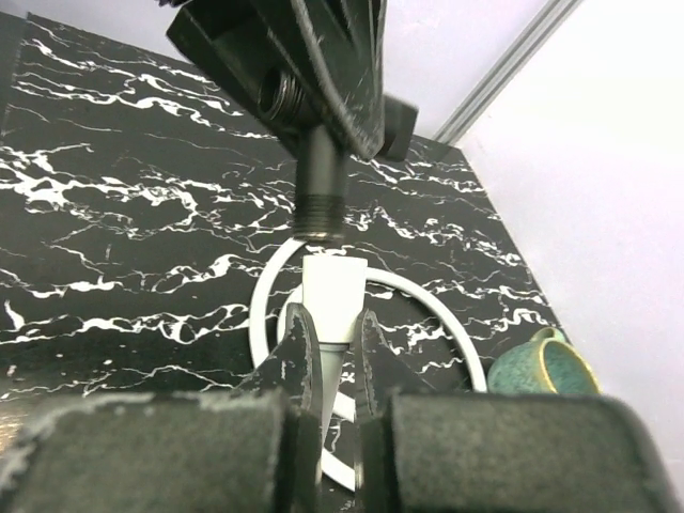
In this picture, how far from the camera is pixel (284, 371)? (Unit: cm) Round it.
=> 9 centimetres
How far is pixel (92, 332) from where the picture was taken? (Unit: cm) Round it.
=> 30 centimetres
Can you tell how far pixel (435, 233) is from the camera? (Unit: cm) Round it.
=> 62 centimetres
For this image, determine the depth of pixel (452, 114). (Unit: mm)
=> 793 millimetres
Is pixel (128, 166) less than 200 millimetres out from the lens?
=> no
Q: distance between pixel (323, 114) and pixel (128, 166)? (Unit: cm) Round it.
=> 33 centimetres
